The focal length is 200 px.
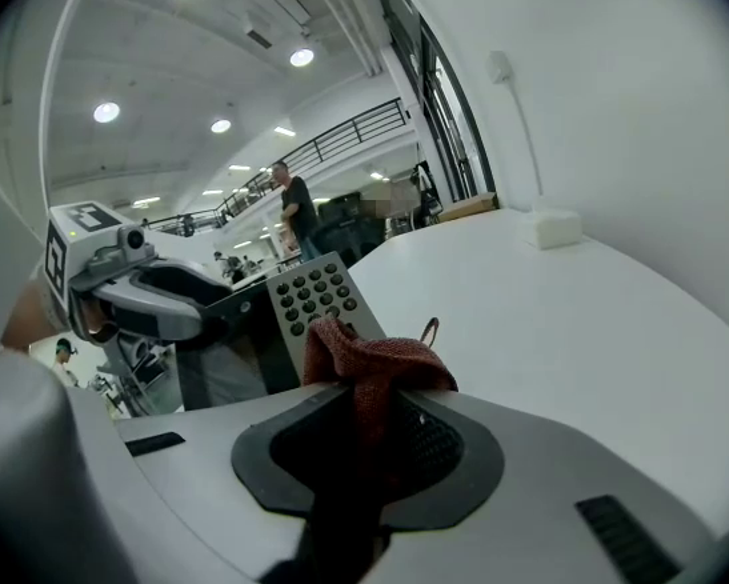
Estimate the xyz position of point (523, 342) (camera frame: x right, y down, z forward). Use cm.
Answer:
(14.1, 4.6, 14.9)

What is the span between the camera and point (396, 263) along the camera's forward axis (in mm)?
546

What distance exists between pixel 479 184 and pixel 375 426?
9.024 ft

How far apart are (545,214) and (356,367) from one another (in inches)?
16.04

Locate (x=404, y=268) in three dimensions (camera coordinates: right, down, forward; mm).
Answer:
(97, -56, 477)

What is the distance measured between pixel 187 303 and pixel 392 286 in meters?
0.336

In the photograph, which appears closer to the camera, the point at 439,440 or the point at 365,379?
the point at 439,440

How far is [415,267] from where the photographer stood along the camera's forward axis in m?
0.453

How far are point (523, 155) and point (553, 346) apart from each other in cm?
73.8

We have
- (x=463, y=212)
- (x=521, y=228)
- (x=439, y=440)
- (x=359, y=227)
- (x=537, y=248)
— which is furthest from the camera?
(x=359, y=227)

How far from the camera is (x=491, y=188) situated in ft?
5.113

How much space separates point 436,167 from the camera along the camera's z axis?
147.99 inches

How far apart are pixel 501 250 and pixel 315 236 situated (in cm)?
119.2

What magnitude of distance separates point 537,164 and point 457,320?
639 mm

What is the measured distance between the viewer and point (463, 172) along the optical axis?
7.708ft

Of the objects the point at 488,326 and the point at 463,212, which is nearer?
the point at 488,326

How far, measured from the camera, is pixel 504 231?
1.506ft

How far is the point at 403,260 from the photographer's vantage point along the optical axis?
1.792 feet

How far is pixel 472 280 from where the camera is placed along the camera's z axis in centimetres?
29.2

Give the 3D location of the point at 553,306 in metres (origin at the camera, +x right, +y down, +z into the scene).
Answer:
(0.199, 0.017, 0.164)

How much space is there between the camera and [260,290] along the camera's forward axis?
147 mm

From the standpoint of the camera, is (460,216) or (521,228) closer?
(521,228)

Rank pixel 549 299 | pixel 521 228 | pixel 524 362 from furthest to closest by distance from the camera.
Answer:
pixel 521 228 > pixel 549 299 > pixel 524 362
